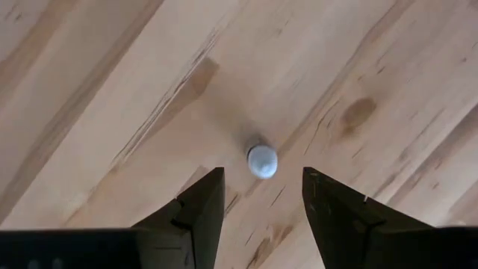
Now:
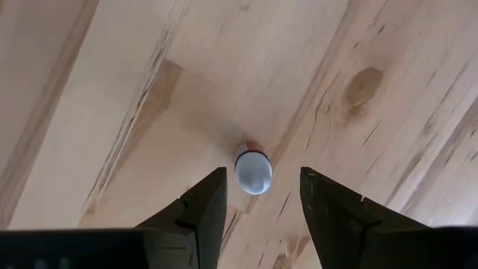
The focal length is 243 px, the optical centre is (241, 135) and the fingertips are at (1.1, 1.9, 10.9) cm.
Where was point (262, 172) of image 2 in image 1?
[271, 161]
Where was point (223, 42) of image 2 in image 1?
[257, 53]
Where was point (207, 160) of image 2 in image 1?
[220, 150]
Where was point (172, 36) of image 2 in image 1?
[217, 40]
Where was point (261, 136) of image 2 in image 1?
[270, 135]
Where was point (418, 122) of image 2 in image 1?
[396, 150]
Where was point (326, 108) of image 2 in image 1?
[326, 123]
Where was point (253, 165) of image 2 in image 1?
[264, 155]
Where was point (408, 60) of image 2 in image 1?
[398, 98]
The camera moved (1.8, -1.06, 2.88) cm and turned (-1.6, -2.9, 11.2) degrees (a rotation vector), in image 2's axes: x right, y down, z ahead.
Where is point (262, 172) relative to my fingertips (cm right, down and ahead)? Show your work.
In image 1: (271, 161)
Lens distortion: small
Without the rotation = (271, 161) rotated by (1.6, 2.9, -11.2) degrees = (287, 147)
Disparity in x = 287 - 262 = 25 px
Pixels from centre = 287 - 241 = 46 px
Depth = (focal length * move right - pixels from centre * move ahead) / disparity = (243 * 1.8 - 46 * 2.88) / 25 = (437.4 - 132.48) / 25 = 304.92 / 25 = 12.2 cm
Right of the camera = (x - centre x) * depth / focal length = (262 - 241) * 12.2 / 243 = 1.1 cm
Down from the camera = (y - centre y) * depth / focal length = (172 - 135) * 12.2 / 243 = 1.9 cm
Offset = (right, down, depth) - fingertips = (1.1, 1.9, 12.2) - (1.1, 1.9, 10.9) = (0.0, 0.0, 1.3) cm
Between the fingers? maybe
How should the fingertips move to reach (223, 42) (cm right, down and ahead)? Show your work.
In image 1: (257, 53)
Lens distortion: small
Without the rotation = (257, 53) rotated by (1.6, 2.9, -11.2) degrees = (252, 42)
Disparity in x = 252 - 223 = 29 px
Pixels from centre = 252 - 241 = 11 px
Depth = (focal length * move right - pixels from centre * move ahead) / disparity = (243 * 1.8 - 11 * 2.88) / 29 = (437.4 - 31.68) / 29 = 405.72 / 29 = 14.0 cm
Right of the camera = (x - centre x) * depth / focal length = (223 - 241) * 14.0 / 243 = -1.0 cm
Down from the camera = (y - centre y) * depth / focal length = (42 - 135) * 14.0 / 243 = -5.4 cm
Offset = (right, down, depth) - fingertips = (-1.0, -5.4, 14.0) - (1.1, 1.9, 10.9) = (-2.1, -7.3, 3.1) cm
Between the fingers? no
